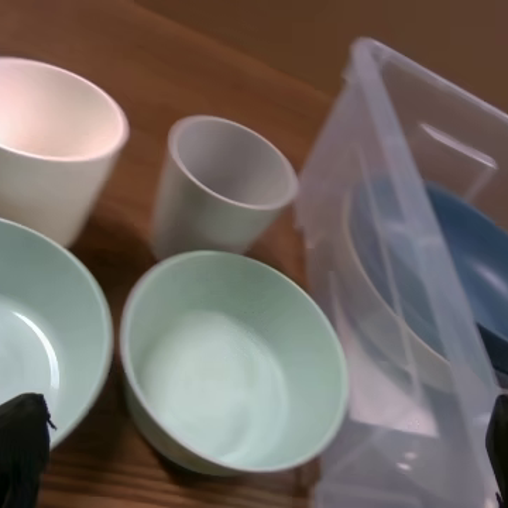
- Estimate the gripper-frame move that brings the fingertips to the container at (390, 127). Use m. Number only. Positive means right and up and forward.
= [+0.069, +0.022, +0.197]
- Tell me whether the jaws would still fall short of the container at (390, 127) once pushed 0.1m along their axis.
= yes
